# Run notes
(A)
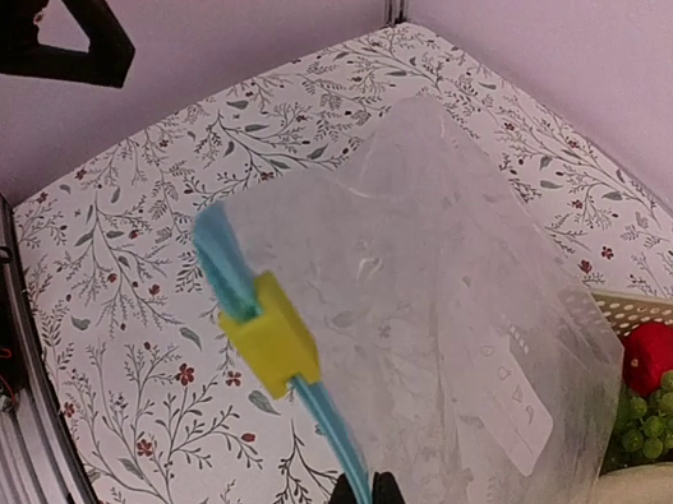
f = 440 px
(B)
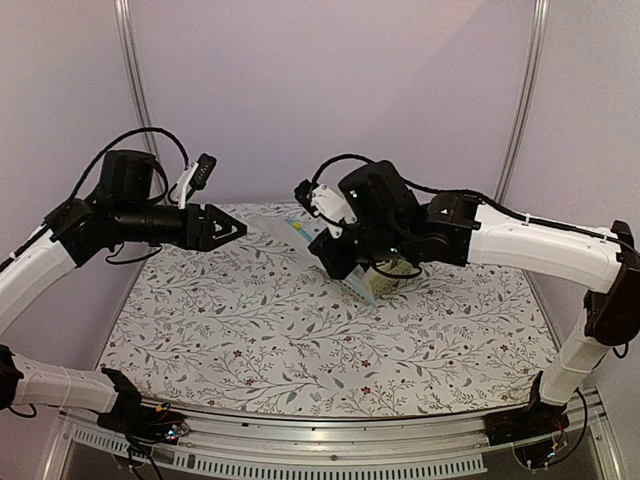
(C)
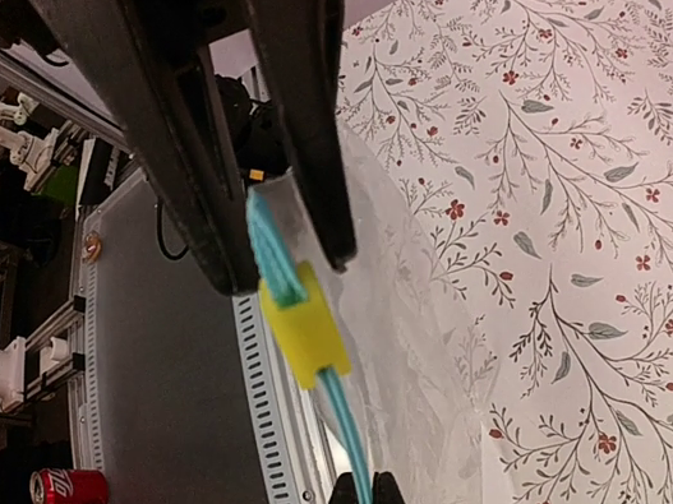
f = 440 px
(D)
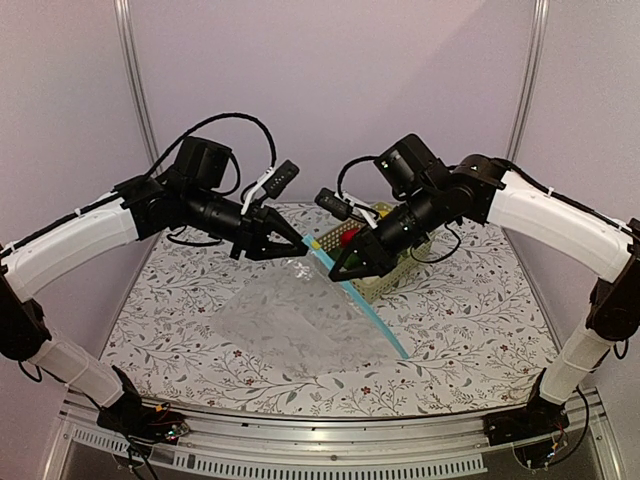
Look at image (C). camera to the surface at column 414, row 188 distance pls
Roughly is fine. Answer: Close to 43cm.
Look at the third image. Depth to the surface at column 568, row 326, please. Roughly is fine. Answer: Looks like 31cm.
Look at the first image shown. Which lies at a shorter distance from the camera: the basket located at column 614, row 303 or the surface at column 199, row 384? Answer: Pretty sure it's the basket located at column 614, row 303.
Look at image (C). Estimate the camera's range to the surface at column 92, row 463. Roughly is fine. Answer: The camera is 58cm from the surface at column 92, row 463.
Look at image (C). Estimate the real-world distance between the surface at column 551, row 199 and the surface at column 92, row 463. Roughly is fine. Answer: Straight line: 74cm.
